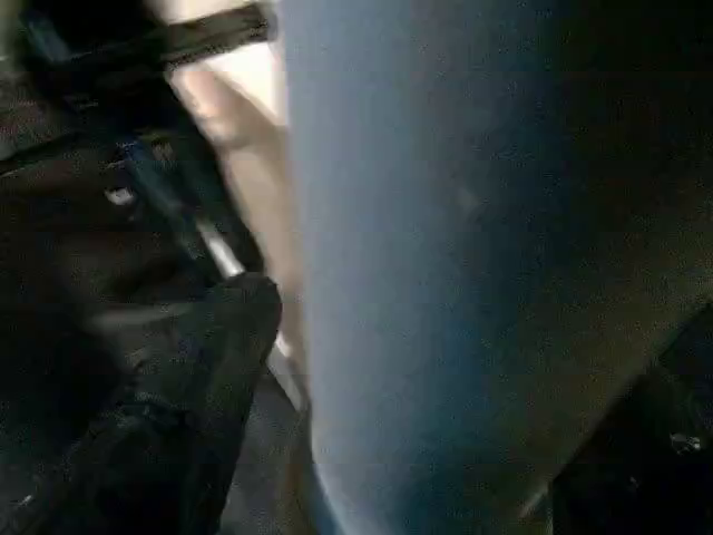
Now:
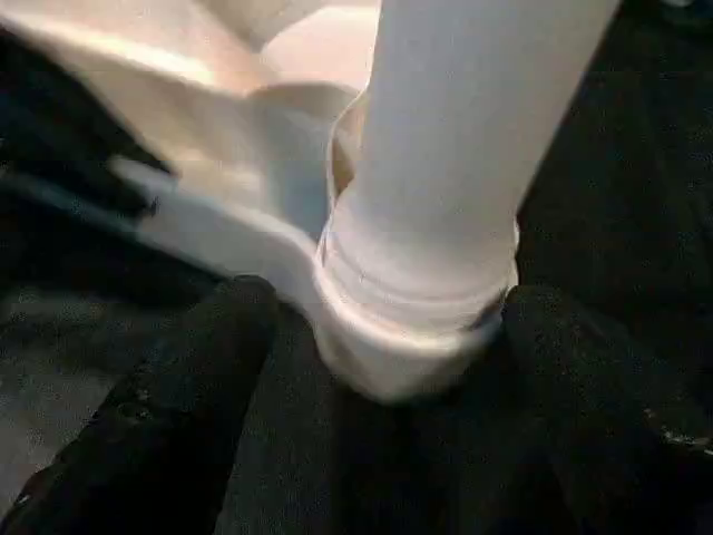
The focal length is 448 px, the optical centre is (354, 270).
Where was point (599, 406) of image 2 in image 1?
on the gripper
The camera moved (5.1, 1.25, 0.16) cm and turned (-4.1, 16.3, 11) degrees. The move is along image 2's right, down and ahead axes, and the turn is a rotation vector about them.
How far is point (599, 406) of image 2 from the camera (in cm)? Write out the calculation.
Match in image 1: it moves with the camera, so can't triangulate
Depth by eye ~ 6.9 cm
